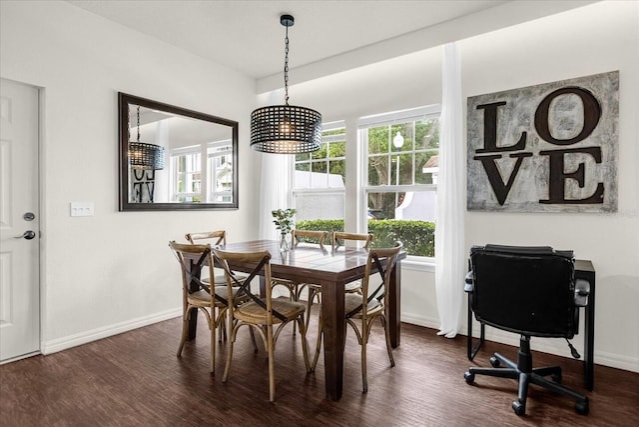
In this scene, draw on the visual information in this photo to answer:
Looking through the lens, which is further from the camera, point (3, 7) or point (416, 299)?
point (416, 299)

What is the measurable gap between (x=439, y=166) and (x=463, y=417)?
6.99 ft

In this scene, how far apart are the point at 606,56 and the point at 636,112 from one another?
49cm

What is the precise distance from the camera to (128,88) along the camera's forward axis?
3436 millimetres

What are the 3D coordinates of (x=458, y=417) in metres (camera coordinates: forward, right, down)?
(2.02, 0.79, 1.15)

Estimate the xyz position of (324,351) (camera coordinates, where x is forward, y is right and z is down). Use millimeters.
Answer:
(2238, 34, 860)

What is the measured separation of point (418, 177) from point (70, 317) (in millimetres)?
3483

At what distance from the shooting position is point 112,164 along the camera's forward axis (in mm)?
3336

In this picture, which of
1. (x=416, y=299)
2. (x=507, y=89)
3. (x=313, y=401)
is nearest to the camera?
(x=313, y=401)

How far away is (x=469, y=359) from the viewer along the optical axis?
2.79m

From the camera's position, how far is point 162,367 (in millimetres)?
2629

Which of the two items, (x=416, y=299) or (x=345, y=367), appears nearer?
(x=345, y=367)

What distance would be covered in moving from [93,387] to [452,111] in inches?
140

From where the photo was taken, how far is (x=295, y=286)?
355cm

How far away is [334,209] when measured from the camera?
4.43m

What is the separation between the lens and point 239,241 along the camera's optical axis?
4.65m

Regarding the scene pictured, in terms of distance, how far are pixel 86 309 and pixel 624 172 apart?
14.7 ft

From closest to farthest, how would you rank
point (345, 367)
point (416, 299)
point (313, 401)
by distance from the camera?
point (313, 401) < point (345, 367) < point (416, 299)

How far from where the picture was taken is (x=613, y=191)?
8.77 ft

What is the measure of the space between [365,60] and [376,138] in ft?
2.72

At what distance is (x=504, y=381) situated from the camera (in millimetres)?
2449

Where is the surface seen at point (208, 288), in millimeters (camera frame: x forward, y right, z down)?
(2660, -826, 555)
